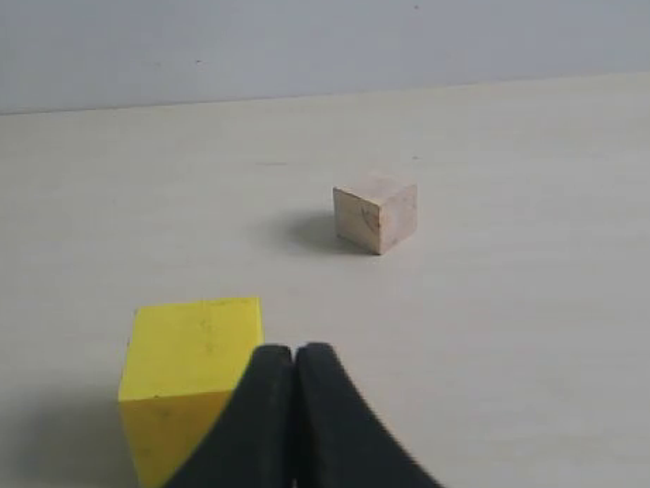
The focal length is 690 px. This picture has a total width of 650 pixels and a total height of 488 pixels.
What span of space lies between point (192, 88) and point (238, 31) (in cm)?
7.6

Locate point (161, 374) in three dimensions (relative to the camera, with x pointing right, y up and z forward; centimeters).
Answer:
(-7.0, -5.6, 29.8)

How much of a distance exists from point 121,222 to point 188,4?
24.0 centimetres

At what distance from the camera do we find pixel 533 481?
12.62 inches

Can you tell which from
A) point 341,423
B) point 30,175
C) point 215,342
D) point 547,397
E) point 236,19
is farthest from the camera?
point 236,19

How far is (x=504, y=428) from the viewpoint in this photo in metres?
0.344

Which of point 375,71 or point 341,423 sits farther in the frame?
point 375,71

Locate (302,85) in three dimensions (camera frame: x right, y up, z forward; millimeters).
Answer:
(-22, 157, 679)

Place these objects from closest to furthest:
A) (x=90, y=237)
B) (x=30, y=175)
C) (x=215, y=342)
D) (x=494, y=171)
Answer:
(x=215, y=342)
(x=90, y=237)
(x=494, y=171)
(x=30, y=175)

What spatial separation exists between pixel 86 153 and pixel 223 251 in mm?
214

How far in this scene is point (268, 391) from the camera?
98mm

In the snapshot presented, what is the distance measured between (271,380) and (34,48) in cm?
65.3

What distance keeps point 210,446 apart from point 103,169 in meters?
0.535

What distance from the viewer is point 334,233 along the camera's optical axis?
0.484m

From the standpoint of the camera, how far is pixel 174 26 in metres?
0.643

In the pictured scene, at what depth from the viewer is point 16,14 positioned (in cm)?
63.6

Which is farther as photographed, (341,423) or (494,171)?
(494,171)

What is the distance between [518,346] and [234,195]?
0.805 feet

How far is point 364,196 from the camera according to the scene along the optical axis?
44.6 cm

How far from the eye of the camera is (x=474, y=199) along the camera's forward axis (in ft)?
1.673

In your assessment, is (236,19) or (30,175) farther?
(236,19)

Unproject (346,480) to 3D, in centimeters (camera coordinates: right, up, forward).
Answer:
(0.2, -2.6, 7.8)

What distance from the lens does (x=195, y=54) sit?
659 mm
